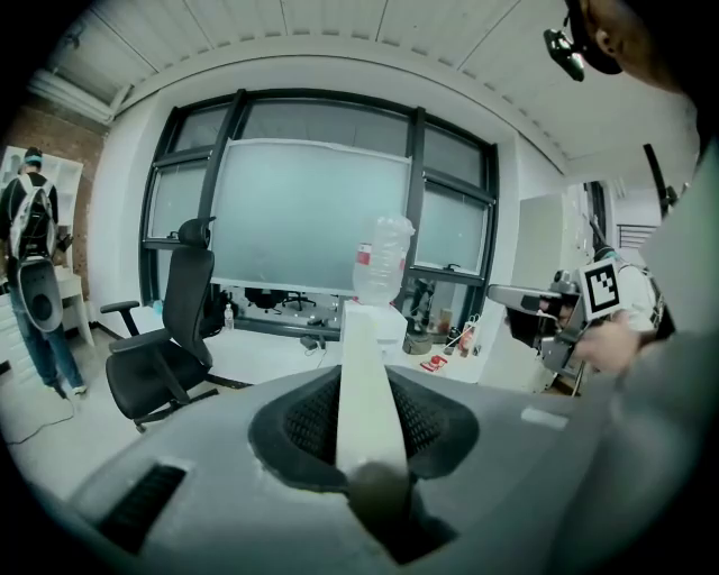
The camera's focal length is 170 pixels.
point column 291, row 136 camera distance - 114 cm
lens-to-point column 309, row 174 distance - 119 cm
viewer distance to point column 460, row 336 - 129 cm
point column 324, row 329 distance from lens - 149 cm
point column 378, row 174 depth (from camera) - 126 cm
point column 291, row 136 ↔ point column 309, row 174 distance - 46 cm
